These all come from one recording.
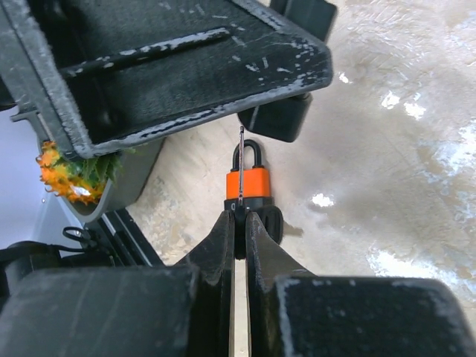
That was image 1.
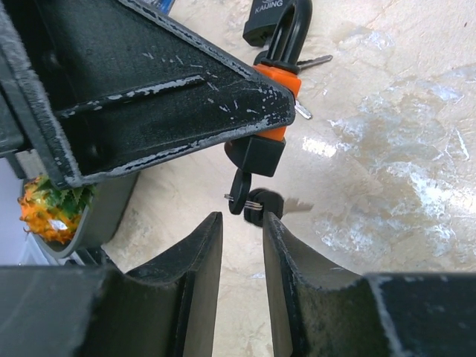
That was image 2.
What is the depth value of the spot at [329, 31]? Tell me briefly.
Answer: Looks like 0.269 m.
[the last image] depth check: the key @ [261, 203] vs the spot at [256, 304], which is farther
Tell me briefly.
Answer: The spot at [256, 304] is further away.
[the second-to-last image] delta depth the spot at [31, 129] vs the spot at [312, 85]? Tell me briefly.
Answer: Something like 0.420 m.
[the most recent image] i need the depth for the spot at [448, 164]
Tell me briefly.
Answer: 0.197 m, roughly.
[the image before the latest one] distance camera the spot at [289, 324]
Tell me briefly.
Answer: About 0.031 m.
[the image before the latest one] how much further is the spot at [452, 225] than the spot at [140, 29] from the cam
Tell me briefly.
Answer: The gap is 0.101 m.
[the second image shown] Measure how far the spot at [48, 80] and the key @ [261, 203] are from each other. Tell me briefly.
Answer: Roughly 0.113 m.
